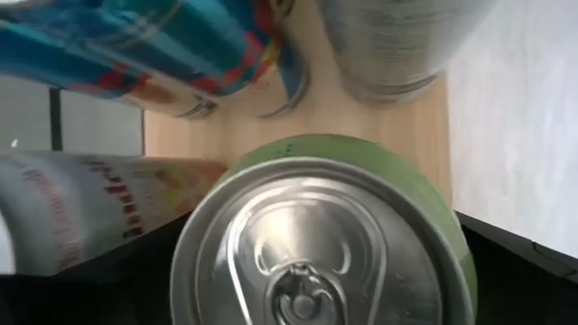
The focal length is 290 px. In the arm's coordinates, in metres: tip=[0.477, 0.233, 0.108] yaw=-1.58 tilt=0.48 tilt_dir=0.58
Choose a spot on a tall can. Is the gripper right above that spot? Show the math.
Tall can: at (321, 240)
Where the gripper would land: (318, 216)
Error right in the picture ≈ 0.009 m
Error up in the picture ≈ -0.001 m
Picture right, in the arm's axes = (cos(yaw), sin(yaw)) = (cos(-1.58), sin(-1.58)) = (-0.009, -1.000)
Picture up, in the arm's axes = (-sin(yaw), cos(yaw)) = (1.000, -0.009)
Move = error right · picture right + error up · picture up = 0.009 · (-0.009, -1.000) + (-0.001) · (1.000, -0.009) = (-0.001, -0.009) m
Target = tip + move = (0.477, 0.233) + (-0.001, -0.009) = (0.476, 0.224) m
Length of the move = √((-0.001)² + (-0.009)²) = 0.009 m
Lined up (within 0.02 m)? 0.009 < 0.02, so yes
